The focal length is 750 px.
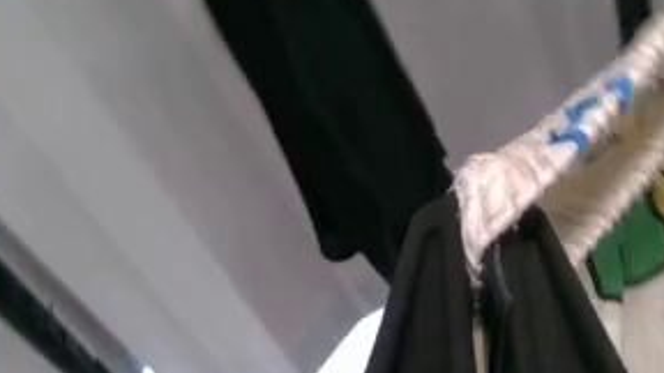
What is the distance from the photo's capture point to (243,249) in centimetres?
130.9

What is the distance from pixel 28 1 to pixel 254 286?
587mm

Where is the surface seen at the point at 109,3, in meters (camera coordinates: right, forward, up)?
(-0.291, 1.050, 0.241)

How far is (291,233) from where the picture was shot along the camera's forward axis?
132.3 cm

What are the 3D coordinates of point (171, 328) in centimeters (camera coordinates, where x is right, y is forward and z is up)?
(-28.0, 135.4, -25.2)

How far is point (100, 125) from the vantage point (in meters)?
1.136

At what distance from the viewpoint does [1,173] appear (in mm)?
1128

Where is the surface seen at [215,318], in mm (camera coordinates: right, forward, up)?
(-207, 1372, -240)

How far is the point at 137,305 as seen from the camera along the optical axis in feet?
4.299

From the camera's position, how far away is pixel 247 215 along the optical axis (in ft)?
4.209

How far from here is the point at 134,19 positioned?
107.1 centimetres

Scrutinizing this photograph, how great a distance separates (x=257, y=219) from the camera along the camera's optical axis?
4.235 ft

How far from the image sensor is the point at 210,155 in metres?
1.212
